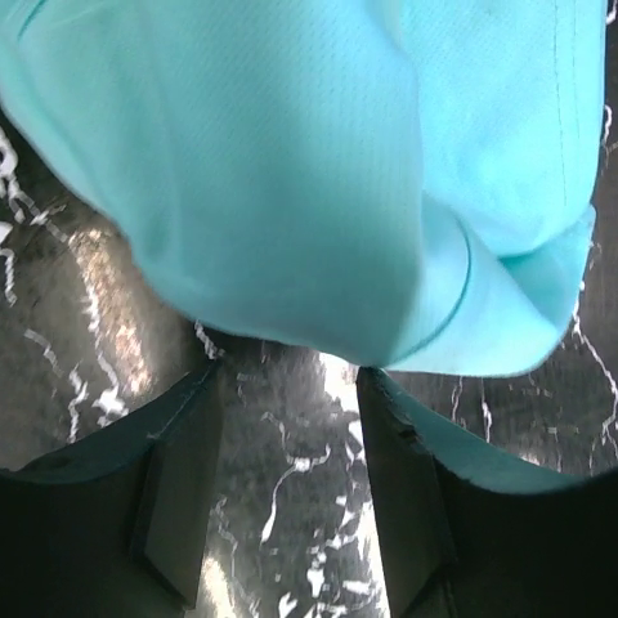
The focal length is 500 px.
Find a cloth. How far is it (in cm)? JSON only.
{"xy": [349, 179], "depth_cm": 9.2}
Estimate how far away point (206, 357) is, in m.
0.186
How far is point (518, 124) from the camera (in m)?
0.157
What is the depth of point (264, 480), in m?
0.204
